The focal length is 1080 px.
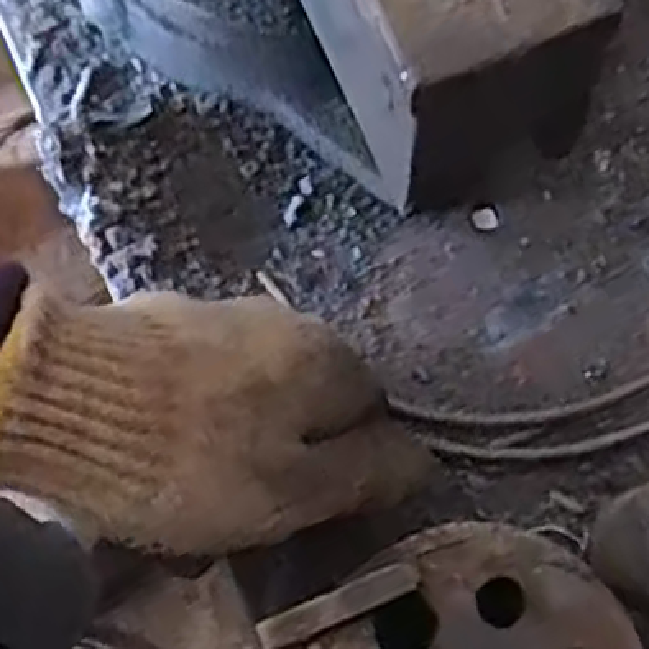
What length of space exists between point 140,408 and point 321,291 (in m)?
0.13

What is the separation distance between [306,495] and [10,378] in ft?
0.29

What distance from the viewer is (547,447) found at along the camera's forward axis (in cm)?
38.3

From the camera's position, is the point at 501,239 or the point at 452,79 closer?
the point at 452,79

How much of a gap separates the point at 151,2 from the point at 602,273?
0.19 m

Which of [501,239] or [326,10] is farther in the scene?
[501,239]

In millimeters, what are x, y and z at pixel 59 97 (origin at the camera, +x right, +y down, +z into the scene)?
(-99, -84, 412)

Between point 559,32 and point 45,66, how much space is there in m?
0.21

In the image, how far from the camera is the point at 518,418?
0.38 metres

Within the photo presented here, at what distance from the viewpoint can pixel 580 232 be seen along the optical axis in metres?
0.41

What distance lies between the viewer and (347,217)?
0.41m

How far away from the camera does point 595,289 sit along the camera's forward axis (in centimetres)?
40.3

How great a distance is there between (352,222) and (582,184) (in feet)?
0.29

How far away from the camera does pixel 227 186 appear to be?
0.41m

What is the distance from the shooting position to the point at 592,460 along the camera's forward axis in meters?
0.38

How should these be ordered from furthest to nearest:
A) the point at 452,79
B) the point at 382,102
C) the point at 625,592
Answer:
1. the point at 625,592
2. the point at 382,102
3. the point at 452,79

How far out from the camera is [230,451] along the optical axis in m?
0.28

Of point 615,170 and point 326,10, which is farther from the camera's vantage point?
point 615,170

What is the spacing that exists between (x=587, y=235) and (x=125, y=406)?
0.675 ft

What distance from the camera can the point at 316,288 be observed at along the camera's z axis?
1.319ft

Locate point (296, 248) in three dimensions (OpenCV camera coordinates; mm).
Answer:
(-10, -28, 405)

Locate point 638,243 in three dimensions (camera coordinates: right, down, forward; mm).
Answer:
(120, -31, 409)

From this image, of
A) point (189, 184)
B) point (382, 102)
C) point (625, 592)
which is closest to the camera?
point (382, 102)
